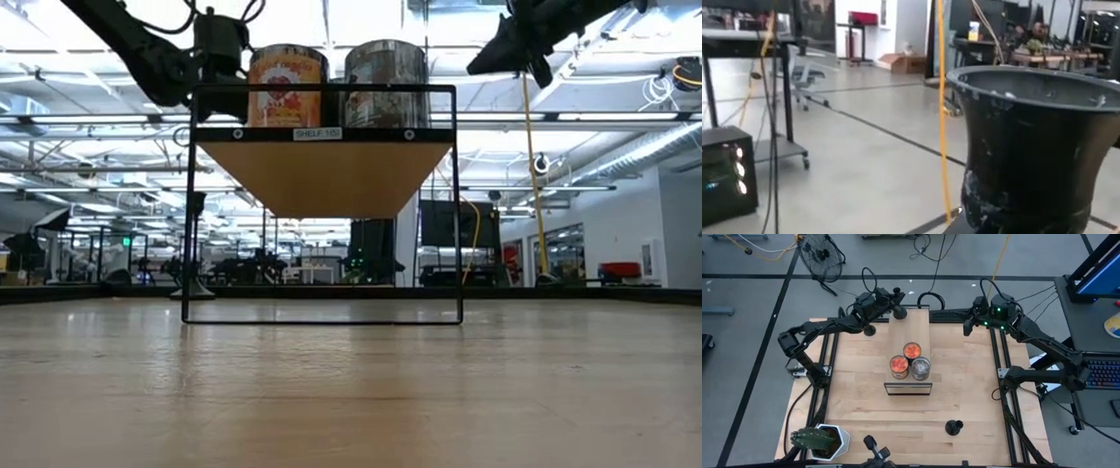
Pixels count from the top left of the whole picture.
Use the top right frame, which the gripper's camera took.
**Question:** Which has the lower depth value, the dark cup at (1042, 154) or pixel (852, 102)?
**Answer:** The dark cup at (1042, 154)

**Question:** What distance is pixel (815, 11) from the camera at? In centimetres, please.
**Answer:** Approximately 628.4cm

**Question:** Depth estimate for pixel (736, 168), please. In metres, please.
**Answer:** Approximately 2.108m

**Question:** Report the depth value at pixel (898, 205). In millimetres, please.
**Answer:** Approximately 2337mm

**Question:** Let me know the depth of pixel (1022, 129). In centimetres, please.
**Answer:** Approximately 6.0cm

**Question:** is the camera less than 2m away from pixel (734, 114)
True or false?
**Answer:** False

